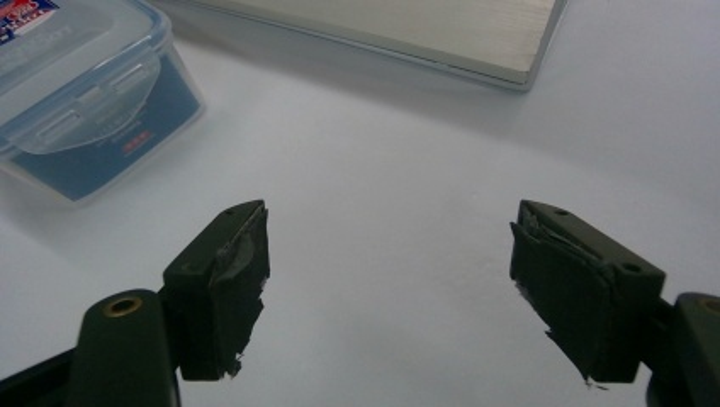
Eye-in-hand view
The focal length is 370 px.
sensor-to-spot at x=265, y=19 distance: 30.3cm
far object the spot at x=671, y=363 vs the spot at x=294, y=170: the spot at x=294, y=170
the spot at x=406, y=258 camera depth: 19.2cm
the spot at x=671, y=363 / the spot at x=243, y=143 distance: 23.3cm
